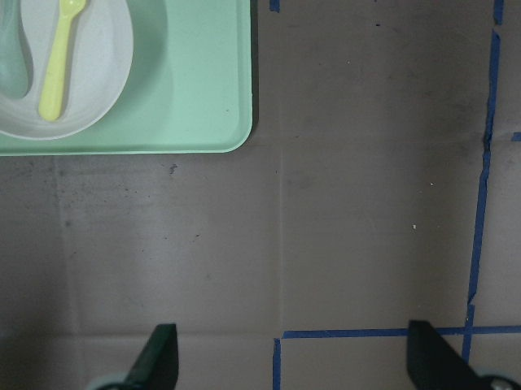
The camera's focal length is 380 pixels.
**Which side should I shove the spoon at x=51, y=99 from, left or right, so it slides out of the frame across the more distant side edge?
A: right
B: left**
B

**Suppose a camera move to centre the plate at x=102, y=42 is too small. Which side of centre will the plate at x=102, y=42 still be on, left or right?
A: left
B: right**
A

